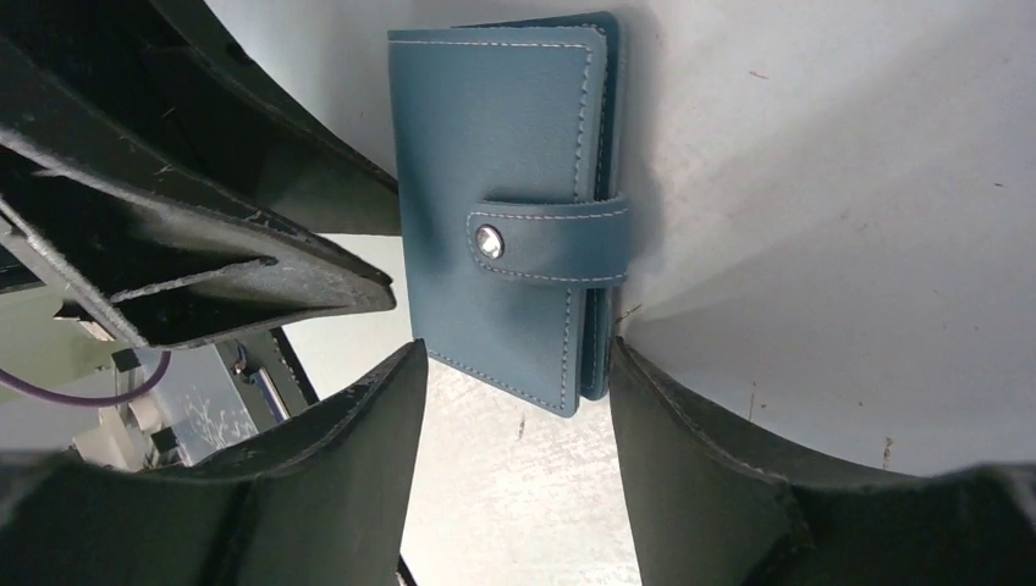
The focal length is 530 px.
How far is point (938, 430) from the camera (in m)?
0.104
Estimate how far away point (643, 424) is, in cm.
10.9
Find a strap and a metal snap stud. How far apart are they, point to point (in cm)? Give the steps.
Strap: pixel (555, 244), depth ~ 12.9 cm
Metal snap stud: pixel (486, 237), depth ~ 14.0 cm
Offset across the image ~ 1.8 cm
Depth offset = 14.0 - 12.9 = 1.1 cm
Total distance = sqrt(offset across the image**2 + depth offset**2) = sqrt(1.8**2 + 1.1**2) = 2.1 cm
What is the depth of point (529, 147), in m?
0.128
